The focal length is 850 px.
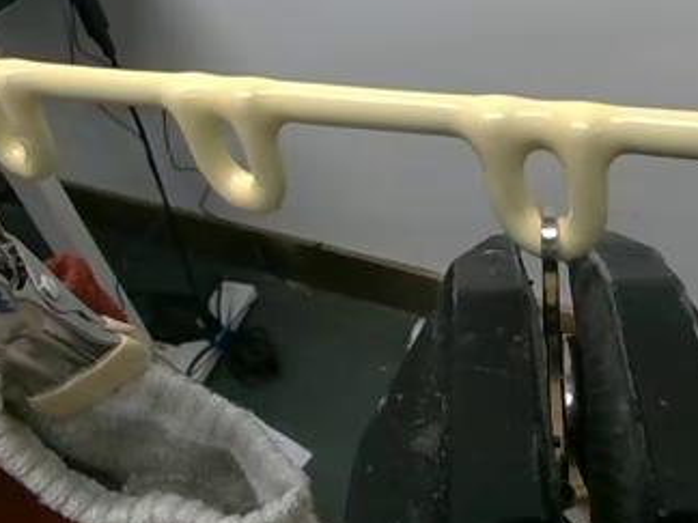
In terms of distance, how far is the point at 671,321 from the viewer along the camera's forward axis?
2.91 inches

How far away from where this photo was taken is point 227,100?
0.101m

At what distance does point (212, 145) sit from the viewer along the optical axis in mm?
109

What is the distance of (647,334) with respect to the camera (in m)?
0.072

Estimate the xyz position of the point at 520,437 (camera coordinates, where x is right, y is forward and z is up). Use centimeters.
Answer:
(1.3, 6.4, -1.3)

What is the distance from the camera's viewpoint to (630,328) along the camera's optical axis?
0.073 metres

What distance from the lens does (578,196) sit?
8.7 cm

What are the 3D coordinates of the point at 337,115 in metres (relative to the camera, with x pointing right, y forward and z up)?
(-0.001, 0.100, 0.017)

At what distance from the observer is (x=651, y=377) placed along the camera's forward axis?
0.222 feet

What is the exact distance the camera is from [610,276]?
8.1cm

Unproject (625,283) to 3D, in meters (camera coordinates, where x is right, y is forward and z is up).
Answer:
(0.027, 0.080, -0.002)

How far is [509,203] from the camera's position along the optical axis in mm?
93
